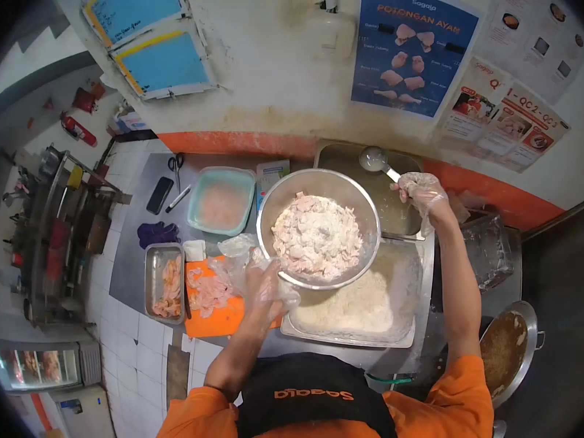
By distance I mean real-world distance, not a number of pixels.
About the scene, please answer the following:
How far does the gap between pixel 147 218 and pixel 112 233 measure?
1.84m

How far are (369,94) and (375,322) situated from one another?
1.956ft

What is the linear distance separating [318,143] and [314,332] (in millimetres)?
526

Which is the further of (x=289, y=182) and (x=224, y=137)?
(x=224, y=137)

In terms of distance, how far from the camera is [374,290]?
1.993 feet

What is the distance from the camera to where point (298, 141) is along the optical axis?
66.5cm

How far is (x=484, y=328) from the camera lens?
0.47m

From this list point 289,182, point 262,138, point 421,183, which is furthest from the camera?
point 262,138

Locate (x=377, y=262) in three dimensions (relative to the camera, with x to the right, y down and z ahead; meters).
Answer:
(0.256, 0.131, 0.627)

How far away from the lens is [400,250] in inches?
20.54

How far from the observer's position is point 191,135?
704mm

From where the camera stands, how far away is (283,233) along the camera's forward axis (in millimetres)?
489

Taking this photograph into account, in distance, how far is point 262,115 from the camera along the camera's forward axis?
1.854 ft

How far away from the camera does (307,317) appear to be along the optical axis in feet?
1.92

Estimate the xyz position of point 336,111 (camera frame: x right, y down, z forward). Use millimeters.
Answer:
(110, -270, 509)

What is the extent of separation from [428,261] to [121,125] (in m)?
2.96

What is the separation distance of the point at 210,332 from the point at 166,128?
707 millimetres

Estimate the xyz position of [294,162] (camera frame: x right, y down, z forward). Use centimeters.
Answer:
(0.9, -19.8, 76.2)

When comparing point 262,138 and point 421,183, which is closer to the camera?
point 421,183

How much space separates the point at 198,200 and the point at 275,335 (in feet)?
1.63

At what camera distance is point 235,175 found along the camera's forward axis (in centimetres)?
68.7

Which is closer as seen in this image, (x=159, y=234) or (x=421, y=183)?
(x=421, y=183)

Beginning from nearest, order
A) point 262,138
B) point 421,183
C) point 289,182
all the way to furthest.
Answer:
point 421,183 < point 289,182 < point 262,138
